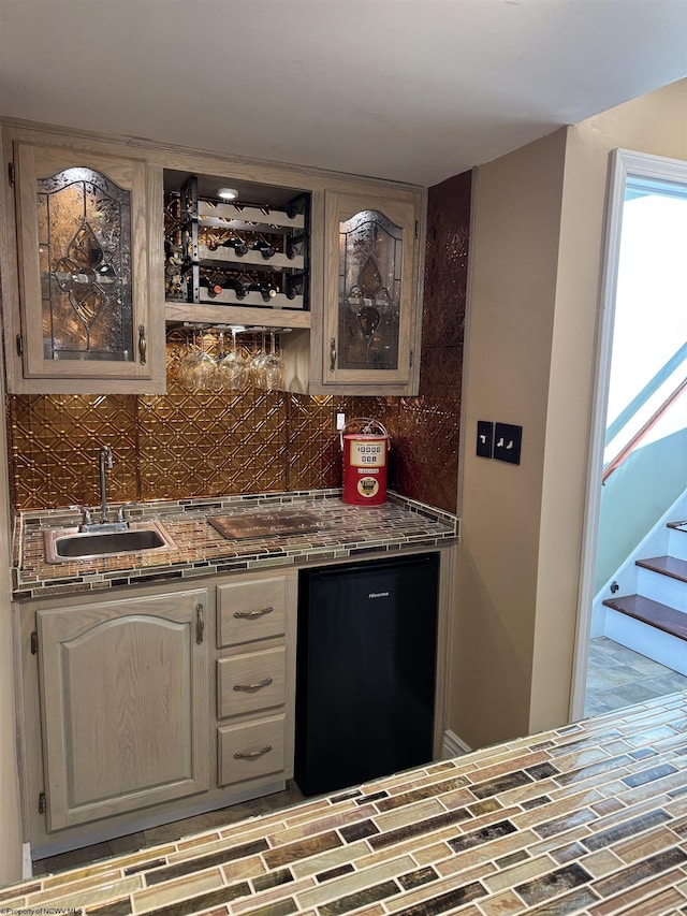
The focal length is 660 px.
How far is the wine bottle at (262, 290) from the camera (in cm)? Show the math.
Endpoints: (244, 288), (277, 295)
Real size ≈ 13.0 cm
Apparent size = √((277 - 244)² + (295 - 288)²) = 34 px
Distance from the camera = focal length × real size / apparent size = 660 × 13.0 / 34 = 252.4 cm
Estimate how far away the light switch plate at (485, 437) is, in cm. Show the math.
Endpoints: (485, 421), (483, 458)
Real size ≈ 14.0 cm
Apparent size = √((485 - 483)² + (458 - 421)²) = 37 px
Distance from the camera = focal length × real size / apparent size = 660 × 14.0 / 37 = 249.7 cm
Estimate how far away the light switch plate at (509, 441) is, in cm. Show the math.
Endpoints: (507, 423), (507, 463)
Real size ≈ 14.3 cm
Apparent size = 463 - 423 = 40 px
Distance from the camera = focal length × real size / apparent size = 660 × 14.3 / 40 = 235.9 cm
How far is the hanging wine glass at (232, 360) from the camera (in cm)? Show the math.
Endpoints: (234, 327), (233, 390)
Real size ≈ 25.4 cm
Apparent size = √((234 - 233)² + (390 - 327)²) = 63 px
Distance from the camera = focal length × real size / apparent size = 660 × 25.4 / 63 = 266.1 cm
